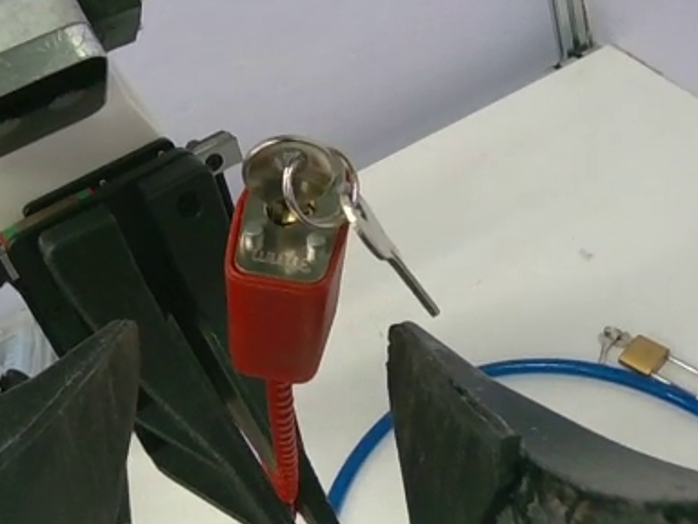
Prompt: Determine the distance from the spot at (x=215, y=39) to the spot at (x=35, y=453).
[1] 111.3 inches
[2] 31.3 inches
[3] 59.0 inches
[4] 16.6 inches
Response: 2

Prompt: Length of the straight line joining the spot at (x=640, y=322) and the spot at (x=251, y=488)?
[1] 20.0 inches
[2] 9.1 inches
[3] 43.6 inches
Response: 1

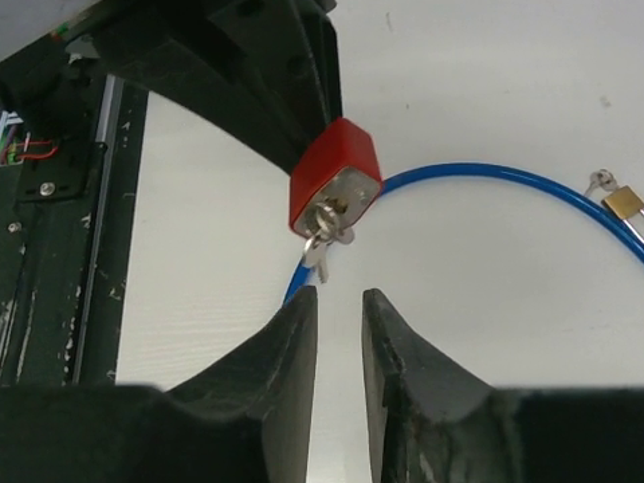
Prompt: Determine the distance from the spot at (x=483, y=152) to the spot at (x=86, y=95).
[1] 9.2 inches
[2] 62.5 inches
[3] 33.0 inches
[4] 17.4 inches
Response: 4

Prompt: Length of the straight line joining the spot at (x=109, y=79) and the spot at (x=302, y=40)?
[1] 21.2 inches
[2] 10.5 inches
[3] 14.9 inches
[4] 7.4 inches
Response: 1

